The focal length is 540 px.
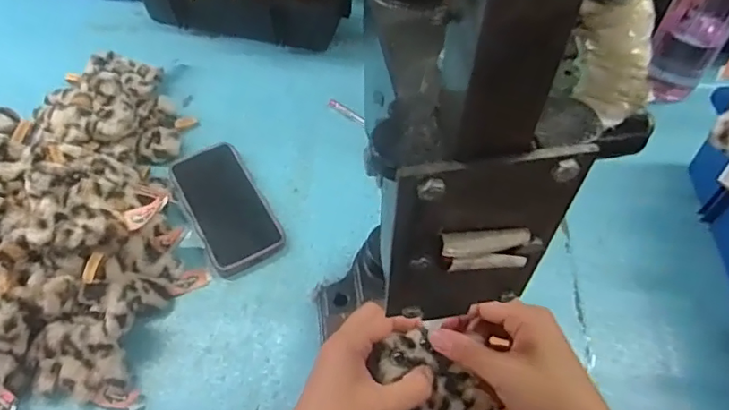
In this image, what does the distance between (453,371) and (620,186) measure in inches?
13.75

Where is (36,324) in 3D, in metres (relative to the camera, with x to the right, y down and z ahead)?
(-0.310, 0.113, 0.512)

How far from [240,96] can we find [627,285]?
0.528 m

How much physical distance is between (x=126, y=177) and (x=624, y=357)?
537 mm

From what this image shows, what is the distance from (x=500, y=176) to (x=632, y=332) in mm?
417

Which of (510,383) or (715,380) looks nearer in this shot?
(510,383)

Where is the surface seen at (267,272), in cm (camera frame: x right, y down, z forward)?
(-10.3, 7.2, 57.4)

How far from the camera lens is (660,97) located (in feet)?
2.508

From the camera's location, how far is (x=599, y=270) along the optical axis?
57.8cm

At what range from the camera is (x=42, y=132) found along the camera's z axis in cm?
62.0

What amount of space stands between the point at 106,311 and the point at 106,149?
8.55 inches

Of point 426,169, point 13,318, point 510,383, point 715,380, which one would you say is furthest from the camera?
point 715,380

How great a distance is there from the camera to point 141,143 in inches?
25.47

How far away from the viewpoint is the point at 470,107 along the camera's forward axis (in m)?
0.187

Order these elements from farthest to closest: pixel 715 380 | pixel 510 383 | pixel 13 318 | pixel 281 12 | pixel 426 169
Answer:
pixel 281 12
pixel 715 380
pixel 13 318
pixel 510 383
pixel 426 169

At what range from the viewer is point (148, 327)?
0.536 metres

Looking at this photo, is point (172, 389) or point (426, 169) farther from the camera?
point (172, 389)

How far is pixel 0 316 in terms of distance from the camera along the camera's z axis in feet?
1.555

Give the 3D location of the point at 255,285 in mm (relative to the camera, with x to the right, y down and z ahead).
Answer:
(-114, 84, 566)

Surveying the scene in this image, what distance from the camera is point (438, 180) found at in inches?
8.09

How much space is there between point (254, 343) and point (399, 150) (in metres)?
0.375

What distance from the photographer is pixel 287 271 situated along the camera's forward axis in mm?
574

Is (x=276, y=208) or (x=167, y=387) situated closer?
(x=167, y=387)
